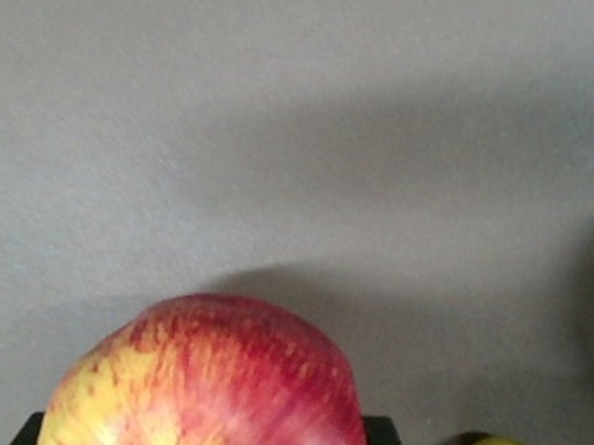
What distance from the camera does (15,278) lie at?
0.20 metres

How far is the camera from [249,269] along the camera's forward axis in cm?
19.5

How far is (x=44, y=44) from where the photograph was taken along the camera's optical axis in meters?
0.20

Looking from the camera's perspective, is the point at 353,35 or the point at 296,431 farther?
the point at 353,35

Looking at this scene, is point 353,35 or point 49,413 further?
point 353,35

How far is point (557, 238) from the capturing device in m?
0.19

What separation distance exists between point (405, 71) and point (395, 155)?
23 millimetres

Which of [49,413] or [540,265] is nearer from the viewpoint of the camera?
[49,413]

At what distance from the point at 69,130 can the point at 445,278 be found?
0.371 ft

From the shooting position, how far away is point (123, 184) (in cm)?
19.6

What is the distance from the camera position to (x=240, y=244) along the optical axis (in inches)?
7.67

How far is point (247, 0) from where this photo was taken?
19.1cm

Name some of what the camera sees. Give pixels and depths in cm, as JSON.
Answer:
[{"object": "apple", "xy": [204, 433], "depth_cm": 12.1}]

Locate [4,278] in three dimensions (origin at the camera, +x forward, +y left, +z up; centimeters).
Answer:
(19.9, 8.5, -1.6)

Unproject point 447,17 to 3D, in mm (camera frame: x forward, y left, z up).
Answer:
(189, -40, 55)

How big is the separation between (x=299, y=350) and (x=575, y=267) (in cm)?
9.2

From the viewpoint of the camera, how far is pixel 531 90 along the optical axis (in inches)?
7.43

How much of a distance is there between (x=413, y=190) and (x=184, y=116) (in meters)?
0.07
